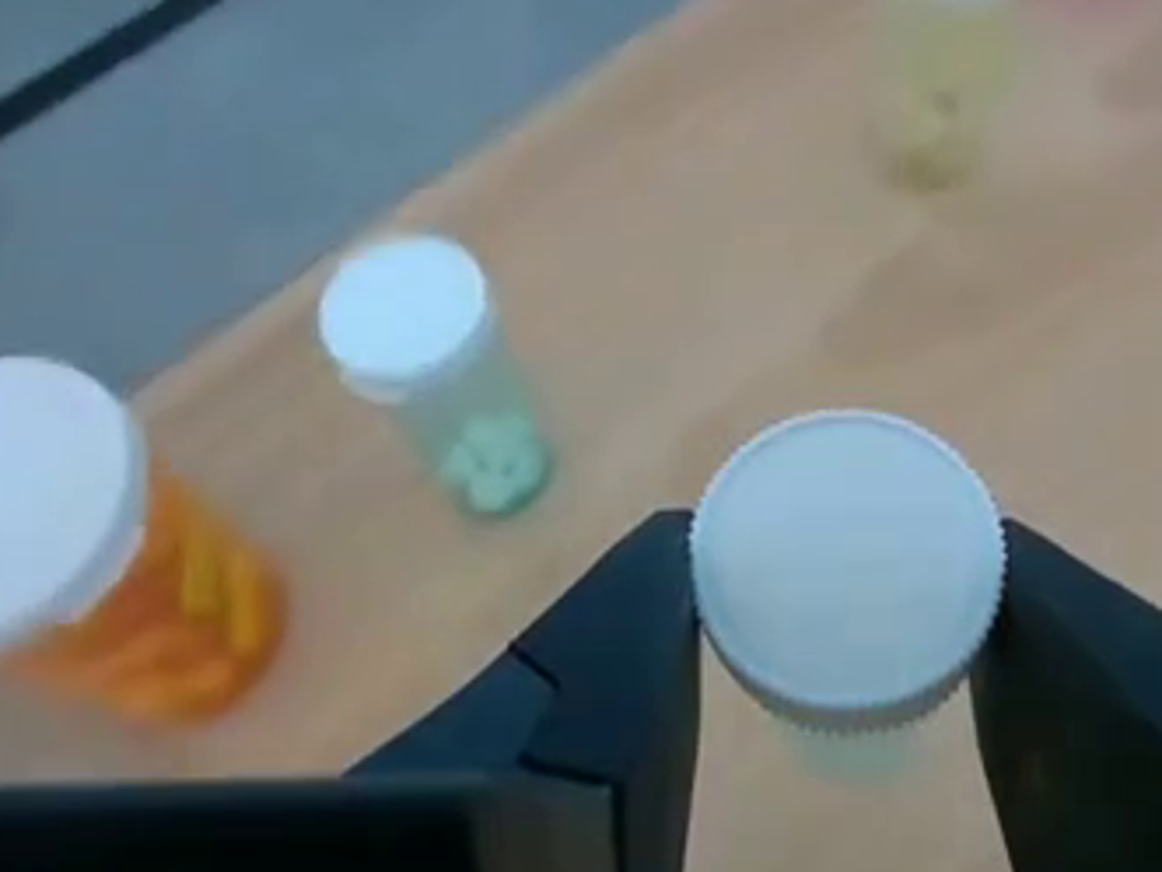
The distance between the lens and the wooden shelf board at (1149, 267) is 24.6 cm.
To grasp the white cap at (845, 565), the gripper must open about 2.7 cm.
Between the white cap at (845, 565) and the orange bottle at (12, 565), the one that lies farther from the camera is the orange bottle.
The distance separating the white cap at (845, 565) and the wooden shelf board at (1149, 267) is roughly 17.6 cm.
